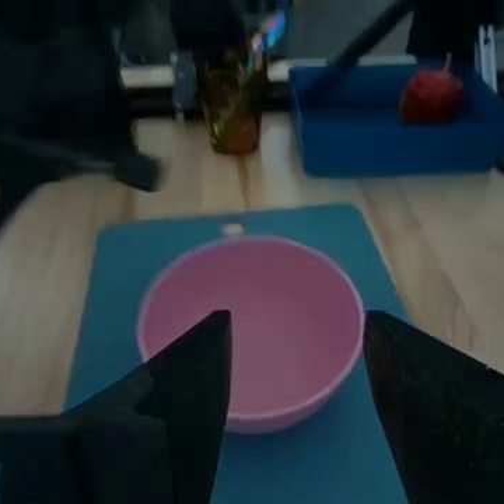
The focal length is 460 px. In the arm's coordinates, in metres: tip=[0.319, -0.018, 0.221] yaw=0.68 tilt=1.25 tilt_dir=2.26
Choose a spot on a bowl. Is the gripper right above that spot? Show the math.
Bowl: pixel (251, 325)
Spot straight below the gripper: below the image
Error right in the image ~ -0.026 m
Error up in the image ~ 0.171 m
Image right, in the arm's axes = (cos(yaw), sin(yaw)) = (cos(0.68), sin(0.68)) = (0.778, 0.629)
Image up, in the arm's axes = (-sin(yaw), cos(yaw)) = (-0.629, 0.778)
Move = error right * image right + error up * image up = -0.026 * (0.778, 0.629) + 0.171 * (-0.629, 0.778) = (-0.128, 0.117) m
New position = tip + move = (0.319, -0.018) + (-0.128, 0.117) = (0.191, 0.099) m
Length of the move = sqrt((-0.128)**2 + 0.117**2) = 0.173 m
Lined up (within 0.02 m)? 0.173 >= 0.02, so no
